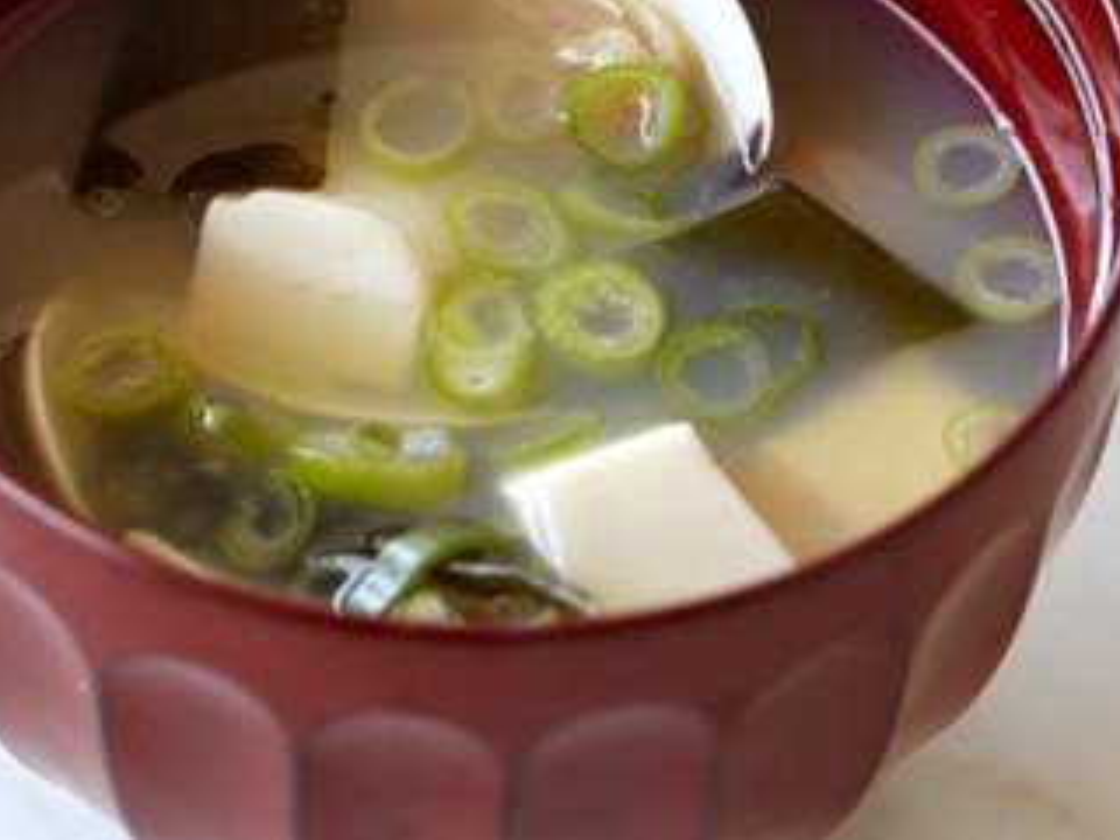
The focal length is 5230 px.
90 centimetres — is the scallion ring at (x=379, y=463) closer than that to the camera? Yes.
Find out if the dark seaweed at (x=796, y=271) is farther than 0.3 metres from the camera Yes.
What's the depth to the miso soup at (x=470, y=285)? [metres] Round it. 0.43 metres.
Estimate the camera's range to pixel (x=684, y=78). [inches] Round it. 18 inches.
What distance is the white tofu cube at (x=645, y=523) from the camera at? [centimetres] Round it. 41 centimetres.
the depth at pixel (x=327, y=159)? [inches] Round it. 18 inches.
